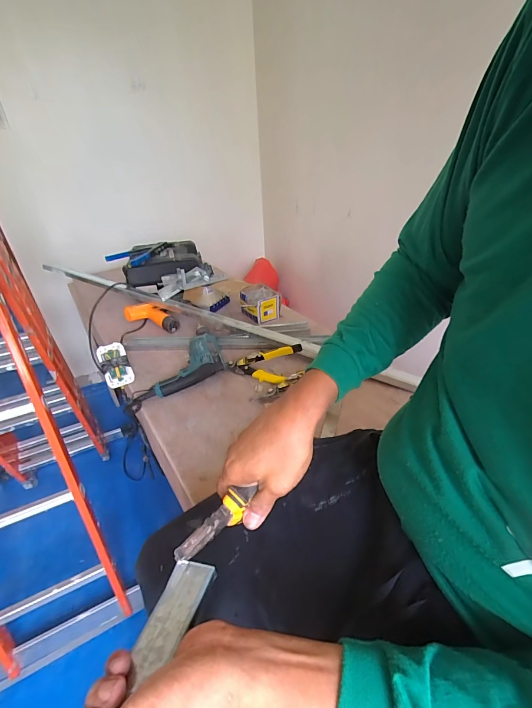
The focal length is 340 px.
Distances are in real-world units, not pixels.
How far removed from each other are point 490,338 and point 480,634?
252mm

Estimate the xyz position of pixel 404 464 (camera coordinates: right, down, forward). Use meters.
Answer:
(0.130, 0.104, 0.308)

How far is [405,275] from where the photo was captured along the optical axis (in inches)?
14.88

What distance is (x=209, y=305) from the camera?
1.197 meters

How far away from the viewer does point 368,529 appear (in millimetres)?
381

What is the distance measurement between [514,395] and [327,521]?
0.881 feet

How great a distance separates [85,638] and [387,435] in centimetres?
115.8

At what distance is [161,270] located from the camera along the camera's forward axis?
1.281m

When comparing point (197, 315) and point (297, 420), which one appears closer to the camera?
point (297, 420)

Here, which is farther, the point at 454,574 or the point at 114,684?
the point at 454,574

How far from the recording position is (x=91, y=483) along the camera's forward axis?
145.4 cm

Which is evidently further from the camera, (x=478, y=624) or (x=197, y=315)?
(x=197, y=315)

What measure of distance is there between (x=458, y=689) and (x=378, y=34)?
1318 millimetres

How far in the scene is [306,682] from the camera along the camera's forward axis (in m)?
0.215

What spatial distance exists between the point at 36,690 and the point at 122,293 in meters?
1.176

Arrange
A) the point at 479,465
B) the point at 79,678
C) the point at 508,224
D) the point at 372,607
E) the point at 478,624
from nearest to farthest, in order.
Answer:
the point at 508,224, the point at 479,465, the point at 478,624, the point at 372,607, the point at 79,678

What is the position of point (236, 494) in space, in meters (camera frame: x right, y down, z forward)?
(-0.030, 0.145, 0.341)

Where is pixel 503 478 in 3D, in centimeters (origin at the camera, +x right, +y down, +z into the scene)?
(16.7, 8.8, 22.9)

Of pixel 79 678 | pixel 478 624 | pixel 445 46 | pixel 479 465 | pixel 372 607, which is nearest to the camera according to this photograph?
pixel 479 465

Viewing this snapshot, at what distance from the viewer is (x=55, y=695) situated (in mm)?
867

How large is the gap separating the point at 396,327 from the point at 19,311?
1.011 meters

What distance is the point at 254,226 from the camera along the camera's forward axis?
172.5 cm

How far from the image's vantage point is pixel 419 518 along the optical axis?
29.4 cm
